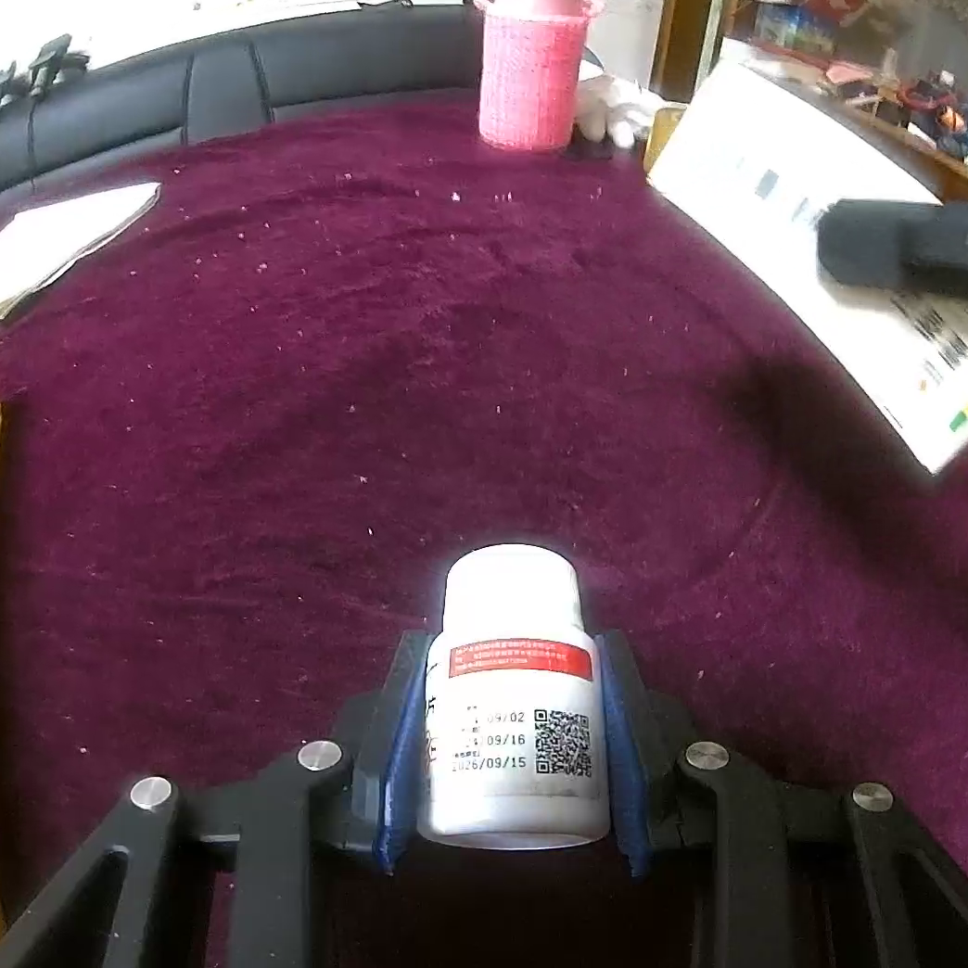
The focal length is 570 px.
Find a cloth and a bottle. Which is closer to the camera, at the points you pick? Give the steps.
Cloth: pixel (373, 346), depth ≈ 21.2 cm
Bottle: pixel (516, 752), depth ≈ 7.8 cm
Depths: 7.8 < 21.2
Closer to the camera: bottle
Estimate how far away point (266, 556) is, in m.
0.148
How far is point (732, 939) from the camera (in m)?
0.043
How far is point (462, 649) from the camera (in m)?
0.091
